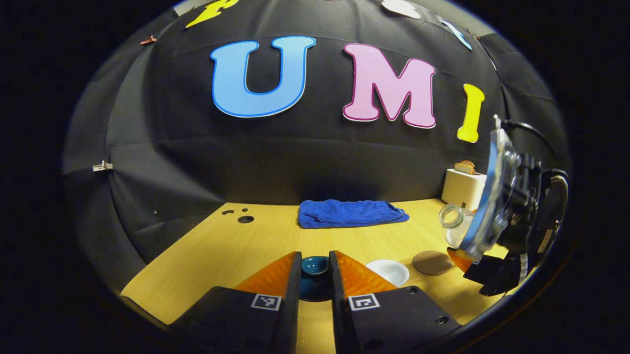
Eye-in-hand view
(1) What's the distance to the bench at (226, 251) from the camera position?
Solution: about 32.6 centimeters
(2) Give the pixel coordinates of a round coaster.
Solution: (432, 262)
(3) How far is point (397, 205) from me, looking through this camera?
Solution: about 62.2 centimeters
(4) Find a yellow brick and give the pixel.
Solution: yellow brick not visible
